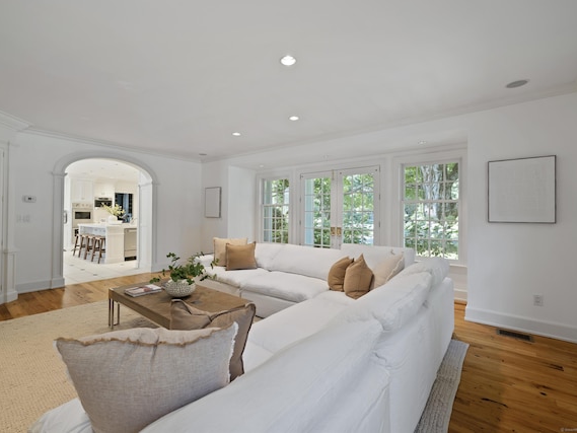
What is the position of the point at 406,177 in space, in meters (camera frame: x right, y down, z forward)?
(1.89, -0.62, 4.69)

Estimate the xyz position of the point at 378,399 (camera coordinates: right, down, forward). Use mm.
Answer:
(324, 658, 1047)

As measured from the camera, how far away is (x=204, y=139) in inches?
190

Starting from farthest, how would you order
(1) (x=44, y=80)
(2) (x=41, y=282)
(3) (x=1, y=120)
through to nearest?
(2) (x=41, y=282) > (3) (x=1, y=120) > (1) (x=44, y=80)

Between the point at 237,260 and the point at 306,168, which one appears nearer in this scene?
the point at 237,260

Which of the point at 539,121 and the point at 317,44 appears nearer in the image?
the point at 317,44

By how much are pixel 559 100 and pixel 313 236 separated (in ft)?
12.6

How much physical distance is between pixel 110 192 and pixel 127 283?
656cm

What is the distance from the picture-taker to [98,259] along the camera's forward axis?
7.02 meters

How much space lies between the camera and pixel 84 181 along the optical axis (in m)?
9.34

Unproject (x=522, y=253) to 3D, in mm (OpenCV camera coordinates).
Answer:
(2516, 392, 3174)

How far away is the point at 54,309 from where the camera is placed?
11.6 feet

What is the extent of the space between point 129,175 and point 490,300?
402 inches

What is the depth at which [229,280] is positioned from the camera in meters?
3.65

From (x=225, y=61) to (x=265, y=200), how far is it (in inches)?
168

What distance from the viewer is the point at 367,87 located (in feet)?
9.57

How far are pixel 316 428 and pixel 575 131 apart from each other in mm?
3765

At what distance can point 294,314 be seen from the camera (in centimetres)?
229

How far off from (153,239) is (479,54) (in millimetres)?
5878

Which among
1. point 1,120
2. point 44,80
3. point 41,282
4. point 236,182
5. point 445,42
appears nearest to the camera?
point 445,42

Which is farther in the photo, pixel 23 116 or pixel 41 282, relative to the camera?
pixel 41 282

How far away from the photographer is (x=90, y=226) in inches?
297

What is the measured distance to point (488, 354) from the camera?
2655mm
